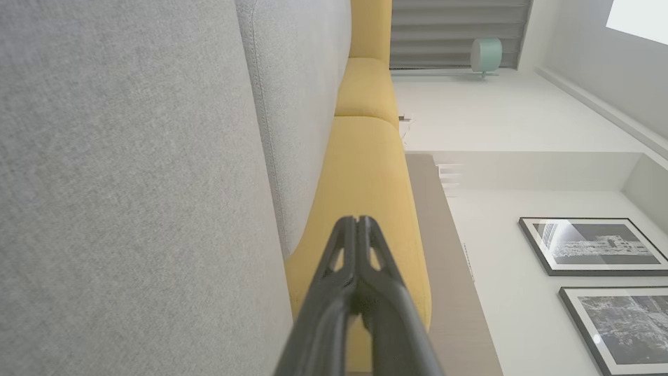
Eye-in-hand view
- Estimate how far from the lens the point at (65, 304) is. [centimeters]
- About 14.7 cm
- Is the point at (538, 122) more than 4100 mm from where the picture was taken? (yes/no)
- No
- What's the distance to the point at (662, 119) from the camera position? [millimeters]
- About 2052 mm
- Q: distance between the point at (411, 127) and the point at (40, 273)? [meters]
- About 2.362 m
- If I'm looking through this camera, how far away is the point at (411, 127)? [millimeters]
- About 2359 mm
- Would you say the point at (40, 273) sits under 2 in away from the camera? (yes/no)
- No
